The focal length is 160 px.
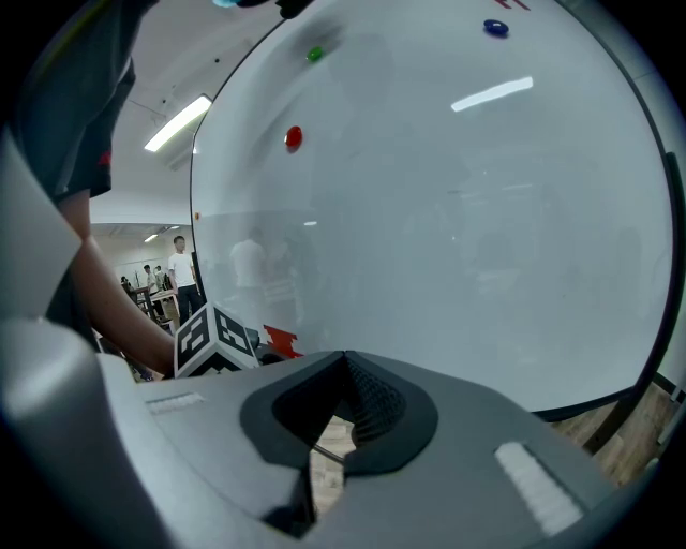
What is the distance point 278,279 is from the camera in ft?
0.820

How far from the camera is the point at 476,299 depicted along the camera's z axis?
0.122m

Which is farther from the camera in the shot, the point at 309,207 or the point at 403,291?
the point at 309,207

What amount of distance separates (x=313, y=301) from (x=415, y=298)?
0.133 m

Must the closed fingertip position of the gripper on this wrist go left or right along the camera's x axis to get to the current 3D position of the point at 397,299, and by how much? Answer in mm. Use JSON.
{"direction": "right", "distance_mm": 59}

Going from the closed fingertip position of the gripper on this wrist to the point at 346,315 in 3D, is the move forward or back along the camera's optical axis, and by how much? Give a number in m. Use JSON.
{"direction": "forward", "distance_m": 0.089}

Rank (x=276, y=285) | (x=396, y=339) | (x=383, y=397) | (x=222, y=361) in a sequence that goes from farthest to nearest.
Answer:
(x=276, y=285), (x=396, y=339), (x=222, y=361), (x=383, y=397)

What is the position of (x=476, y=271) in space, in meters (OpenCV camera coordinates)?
(0.112, 0.000, 0.118)

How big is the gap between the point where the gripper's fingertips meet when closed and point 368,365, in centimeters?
3.0

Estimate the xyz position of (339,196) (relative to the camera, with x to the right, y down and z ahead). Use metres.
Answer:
(-0.008, -0.082, 0.168)

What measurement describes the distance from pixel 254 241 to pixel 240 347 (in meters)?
0.192

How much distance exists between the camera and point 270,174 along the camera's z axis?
215 millimetres

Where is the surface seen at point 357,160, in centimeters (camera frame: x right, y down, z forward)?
(1.1, -11.5, 14.9)

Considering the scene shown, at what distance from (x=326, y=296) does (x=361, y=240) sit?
0.086 meters

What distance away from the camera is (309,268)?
0.210m

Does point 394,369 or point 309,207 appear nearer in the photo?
point 394,369

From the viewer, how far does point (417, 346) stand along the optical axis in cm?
15.8

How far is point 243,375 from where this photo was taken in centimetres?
6.2

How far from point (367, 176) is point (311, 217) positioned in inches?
3.25

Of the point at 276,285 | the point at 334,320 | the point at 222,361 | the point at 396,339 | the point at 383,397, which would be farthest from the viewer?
the point at 276,285

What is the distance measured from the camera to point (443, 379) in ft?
0.211

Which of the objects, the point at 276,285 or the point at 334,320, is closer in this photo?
the point at 334,320

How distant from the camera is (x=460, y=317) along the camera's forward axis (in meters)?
0.132

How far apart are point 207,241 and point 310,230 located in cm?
46.3

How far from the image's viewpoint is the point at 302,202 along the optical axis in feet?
0.637

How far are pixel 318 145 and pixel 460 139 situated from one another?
0.153 m

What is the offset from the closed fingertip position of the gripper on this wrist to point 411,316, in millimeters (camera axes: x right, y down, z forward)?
(73, -6, 50)
